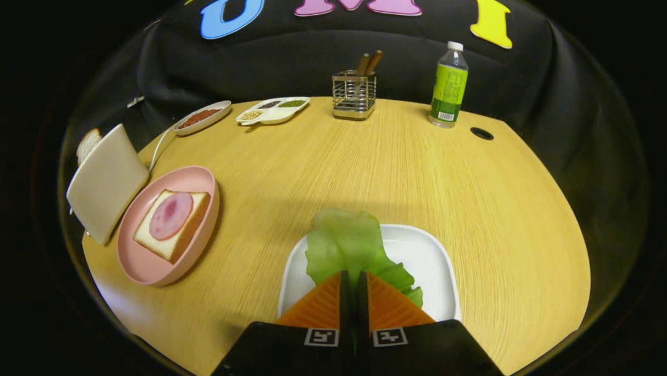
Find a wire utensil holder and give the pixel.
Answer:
(354, 95)

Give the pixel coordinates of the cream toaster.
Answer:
[106, 180]

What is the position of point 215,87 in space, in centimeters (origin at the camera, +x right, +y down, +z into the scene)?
(-48.7, -45.8, 60.9)

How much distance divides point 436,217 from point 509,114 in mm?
676

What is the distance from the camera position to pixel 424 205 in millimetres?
206

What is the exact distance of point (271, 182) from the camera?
26.1cm

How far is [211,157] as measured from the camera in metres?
0.34

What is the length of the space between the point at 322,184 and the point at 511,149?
39.9cm

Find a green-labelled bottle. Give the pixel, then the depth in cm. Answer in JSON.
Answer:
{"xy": [448, 86], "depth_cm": 28.2}

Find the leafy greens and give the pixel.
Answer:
(345, 242)

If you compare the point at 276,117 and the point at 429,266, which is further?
the point at 276,117

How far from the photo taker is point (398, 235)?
0.17 meters

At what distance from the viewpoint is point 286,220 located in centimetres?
20.8

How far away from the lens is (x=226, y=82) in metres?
0.59

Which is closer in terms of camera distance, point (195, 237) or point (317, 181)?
point (195, 237)

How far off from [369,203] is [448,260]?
0.357 ft

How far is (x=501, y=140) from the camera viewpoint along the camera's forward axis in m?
0.32

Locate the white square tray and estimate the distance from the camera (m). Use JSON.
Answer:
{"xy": [431, 267], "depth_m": 0.146}

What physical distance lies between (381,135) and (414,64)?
34.7 cm

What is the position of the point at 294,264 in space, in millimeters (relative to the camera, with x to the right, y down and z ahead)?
(-35, 74, 161)

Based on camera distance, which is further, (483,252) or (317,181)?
(317,181)

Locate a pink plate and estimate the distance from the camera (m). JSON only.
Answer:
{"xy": [194, 177], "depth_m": 0.253}

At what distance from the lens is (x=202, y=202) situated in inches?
8.22
